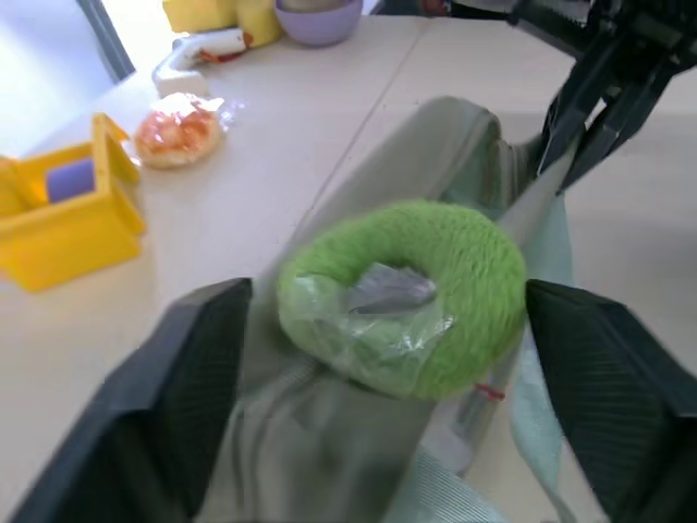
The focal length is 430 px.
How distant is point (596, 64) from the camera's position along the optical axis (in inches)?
6.83

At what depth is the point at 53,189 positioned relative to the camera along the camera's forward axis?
1.311ft

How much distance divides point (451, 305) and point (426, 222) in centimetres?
2.4

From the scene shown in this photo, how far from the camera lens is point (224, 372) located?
82 millimetres

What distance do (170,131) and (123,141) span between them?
0.192 feet

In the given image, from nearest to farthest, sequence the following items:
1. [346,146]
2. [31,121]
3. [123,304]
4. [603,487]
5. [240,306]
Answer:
1. [603,487]
2. [240,306]
3. [123,304]
4. [346,146]
5. [31,121]

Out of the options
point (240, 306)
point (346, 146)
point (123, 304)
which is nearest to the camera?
point (240, 306)

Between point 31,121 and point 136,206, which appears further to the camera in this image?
point 31,121

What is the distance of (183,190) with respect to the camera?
44.9 centimetres

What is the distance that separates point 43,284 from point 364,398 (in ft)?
1.25

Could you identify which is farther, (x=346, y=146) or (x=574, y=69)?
(x=346, y=146)

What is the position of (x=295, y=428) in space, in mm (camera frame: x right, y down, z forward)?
(-13, 41, 105)

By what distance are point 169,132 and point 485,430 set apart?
42.3 centimetres

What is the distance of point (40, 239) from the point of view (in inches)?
13.51

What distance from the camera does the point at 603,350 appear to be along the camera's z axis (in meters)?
0.07

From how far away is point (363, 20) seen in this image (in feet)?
2.32

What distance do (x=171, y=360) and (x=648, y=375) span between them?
7.0 cm

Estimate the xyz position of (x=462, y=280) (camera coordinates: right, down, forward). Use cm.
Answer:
(2.6, 0.4, 9.9)

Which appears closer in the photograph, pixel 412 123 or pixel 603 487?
pixel 603 487

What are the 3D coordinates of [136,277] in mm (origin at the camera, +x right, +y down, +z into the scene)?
(-186, 12, 374)

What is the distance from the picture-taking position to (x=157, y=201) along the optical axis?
442mm

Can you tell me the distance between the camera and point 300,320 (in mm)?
107

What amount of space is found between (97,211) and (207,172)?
140mm
